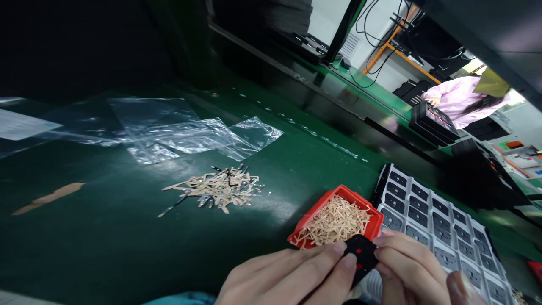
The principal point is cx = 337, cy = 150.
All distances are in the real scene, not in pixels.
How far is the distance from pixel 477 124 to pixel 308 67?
10.332 feet

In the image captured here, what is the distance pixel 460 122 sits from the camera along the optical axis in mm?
1024

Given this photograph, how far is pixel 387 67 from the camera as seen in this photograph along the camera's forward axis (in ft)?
7.253

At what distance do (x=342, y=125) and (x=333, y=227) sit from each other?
0.887 meters

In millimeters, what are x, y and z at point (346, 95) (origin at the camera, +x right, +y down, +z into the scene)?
(55, -462, 837)

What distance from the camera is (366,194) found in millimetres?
352

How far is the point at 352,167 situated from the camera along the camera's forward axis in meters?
0.378

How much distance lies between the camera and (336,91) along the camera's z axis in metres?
0.825

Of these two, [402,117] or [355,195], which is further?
[402,117]

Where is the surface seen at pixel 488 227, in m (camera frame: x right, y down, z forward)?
(0.570, 0.388, 0.502)

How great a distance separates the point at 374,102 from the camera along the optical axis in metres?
0.846

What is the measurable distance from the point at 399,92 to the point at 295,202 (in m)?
3.070

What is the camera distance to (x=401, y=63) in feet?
6.697

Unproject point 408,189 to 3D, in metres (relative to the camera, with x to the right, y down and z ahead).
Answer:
(0.224, 0.164, 0.422)

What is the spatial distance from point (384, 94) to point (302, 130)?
0.898 metres

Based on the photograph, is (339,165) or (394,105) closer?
(339,165)

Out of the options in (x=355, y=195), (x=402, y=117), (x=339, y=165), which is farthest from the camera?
(x=402, y=117)

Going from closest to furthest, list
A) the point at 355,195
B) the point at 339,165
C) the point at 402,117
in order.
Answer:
the point at 355,195 < the point at 339,165 < the point at 402,117

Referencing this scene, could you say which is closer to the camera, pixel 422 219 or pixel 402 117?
pixel 422 219

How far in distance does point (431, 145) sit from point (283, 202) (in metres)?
1.004

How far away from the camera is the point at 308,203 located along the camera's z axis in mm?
276

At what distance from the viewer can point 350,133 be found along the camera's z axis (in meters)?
1.024

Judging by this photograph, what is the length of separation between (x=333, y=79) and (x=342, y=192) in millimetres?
850
